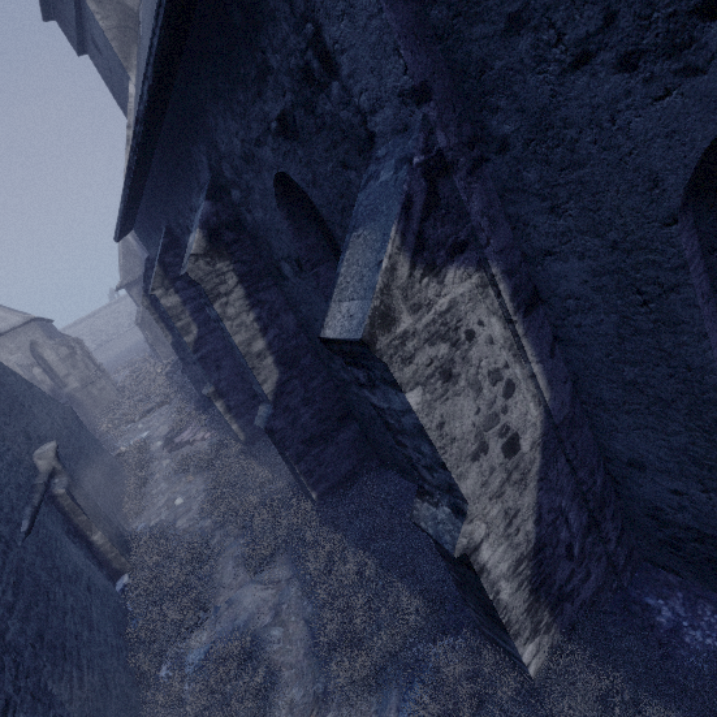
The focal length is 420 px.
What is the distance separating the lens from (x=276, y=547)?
7524mm

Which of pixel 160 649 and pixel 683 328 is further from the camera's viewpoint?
pixel 160 649

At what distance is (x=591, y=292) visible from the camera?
3234 millimetres

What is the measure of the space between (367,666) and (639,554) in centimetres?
322

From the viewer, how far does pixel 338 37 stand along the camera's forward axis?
301cm

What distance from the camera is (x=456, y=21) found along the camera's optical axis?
271cm

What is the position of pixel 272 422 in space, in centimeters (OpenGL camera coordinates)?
(-146, -106, -700)

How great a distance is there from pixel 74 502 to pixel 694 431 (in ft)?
33.2

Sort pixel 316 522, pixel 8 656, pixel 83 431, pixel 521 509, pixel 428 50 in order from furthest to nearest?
1. pixel 83 431
2. pixel 316 522
3. pixel 8 656
4. pixel 521 509
5. pixel 428 50

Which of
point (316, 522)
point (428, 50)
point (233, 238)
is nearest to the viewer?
point (428, 50)

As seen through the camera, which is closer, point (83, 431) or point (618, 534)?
point (618, 534)

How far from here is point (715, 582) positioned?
4.17 meters

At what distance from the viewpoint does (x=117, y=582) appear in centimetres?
870

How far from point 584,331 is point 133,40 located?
53.5 feet

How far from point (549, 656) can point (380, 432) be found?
150 inches

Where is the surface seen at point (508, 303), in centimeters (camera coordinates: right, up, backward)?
(120, 45, -343)

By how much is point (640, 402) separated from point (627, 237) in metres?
1.45

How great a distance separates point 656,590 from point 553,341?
2.88 meters

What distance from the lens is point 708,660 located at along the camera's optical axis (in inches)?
147

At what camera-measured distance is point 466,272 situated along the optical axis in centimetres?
325

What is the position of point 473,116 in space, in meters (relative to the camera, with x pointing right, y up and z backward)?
(0.84, 1.79, -3.04)

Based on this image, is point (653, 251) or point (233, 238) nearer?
point (653, 251)

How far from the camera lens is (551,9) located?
2.33 meters
